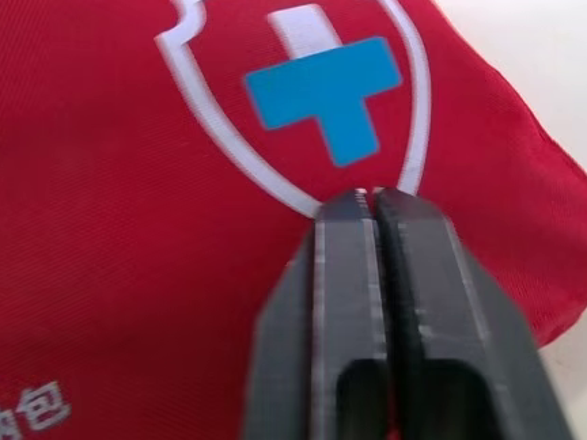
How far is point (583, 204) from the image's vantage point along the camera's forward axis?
0.390 feet

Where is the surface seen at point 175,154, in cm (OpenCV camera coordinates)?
(-2.3, -1.3, 10.3)

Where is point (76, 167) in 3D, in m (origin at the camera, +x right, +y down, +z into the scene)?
(-0.041, -0.010, 0.099)

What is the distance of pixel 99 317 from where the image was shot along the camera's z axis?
88 mm

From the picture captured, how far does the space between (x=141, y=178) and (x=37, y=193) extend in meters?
0.018

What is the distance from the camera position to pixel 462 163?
0.386ft

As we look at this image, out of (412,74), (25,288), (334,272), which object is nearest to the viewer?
(334,272)

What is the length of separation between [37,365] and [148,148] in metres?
0.042

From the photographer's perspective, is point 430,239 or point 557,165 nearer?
point 430,239

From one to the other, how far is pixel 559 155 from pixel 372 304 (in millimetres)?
91

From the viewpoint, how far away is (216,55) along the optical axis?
113 millimetres

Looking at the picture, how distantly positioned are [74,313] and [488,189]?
0.087m

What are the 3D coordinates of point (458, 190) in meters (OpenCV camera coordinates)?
(0.037, -0.007, 0.115)

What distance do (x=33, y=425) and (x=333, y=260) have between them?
2.14 inches

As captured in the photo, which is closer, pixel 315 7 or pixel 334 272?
pixel 334 272

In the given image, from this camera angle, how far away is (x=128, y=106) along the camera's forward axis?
0.105 m

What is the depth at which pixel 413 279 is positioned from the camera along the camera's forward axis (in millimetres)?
66

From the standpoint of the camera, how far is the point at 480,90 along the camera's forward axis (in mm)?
125

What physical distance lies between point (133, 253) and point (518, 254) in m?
0.079

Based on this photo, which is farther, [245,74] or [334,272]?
[245,74]

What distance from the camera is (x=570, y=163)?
0.425ft

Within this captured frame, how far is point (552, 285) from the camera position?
0.112 meters

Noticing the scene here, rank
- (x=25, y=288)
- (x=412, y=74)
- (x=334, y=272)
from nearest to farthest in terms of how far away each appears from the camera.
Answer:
(x=334, y=272)
(x=25, y=288)
(x=412, y=74)
